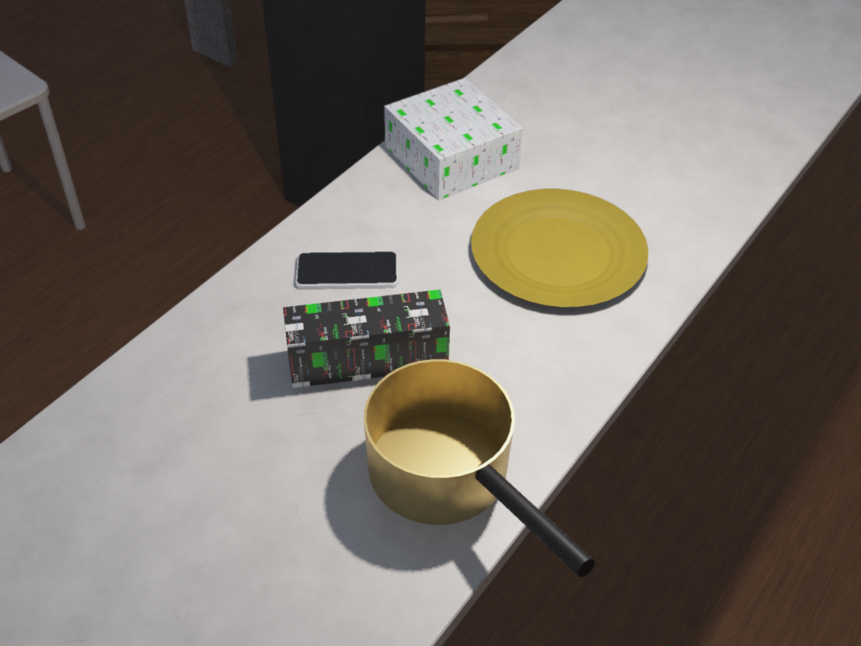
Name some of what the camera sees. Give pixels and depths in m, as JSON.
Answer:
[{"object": "phone", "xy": [346, 270], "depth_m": 1.475}, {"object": "box", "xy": [452, 138], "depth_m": 1.575}]

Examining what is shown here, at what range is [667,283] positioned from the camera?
4.841 ft

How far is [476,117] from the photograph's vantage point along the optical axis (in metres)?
1.61

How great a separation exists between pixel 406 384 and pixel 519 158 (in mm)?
529

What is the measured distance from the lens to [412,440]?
4.182 ft

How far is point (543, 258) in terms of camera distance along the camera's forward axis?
1503mm

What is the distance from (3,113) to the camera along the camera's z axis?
259.1 centimetres

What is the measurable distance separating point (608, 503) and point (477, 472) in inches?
50.70

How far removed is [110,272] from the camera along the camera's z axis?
112.41 inches

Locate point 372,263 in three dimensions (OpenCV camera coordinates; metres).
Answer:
(-0.081, -0.084, 1.485)

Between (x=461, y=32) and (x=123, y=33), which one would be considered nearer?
(x=461, y=32)

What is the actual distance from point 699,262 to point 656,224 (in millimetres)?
96

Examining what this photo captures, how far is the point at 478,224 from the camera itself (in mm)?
1534

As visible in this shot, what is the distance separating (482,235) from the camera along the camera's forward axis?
4.991 ft

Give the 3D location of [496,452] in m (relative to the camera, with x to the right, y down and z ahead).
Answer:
(0.079, 0.155, 1.264)

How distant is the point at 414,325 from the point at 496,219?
0.32 m

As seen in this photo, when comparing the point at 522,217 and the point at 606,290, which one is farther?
the point at 522,217

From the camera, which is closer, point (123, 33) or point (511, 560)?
point (511, 560)
